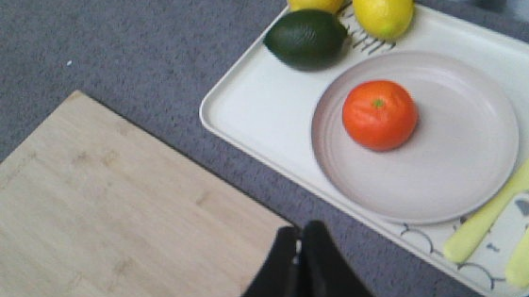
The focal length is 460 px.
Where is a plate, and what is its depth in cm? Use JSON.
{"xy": [455, 161], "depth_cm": 45.4}
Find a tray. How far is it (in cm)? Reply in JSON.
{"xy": [262, 96], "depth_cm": 52.8}
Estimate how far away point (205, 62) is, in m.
0.57
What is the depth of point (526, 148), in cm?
45.1
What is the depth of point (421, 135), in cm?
47.4
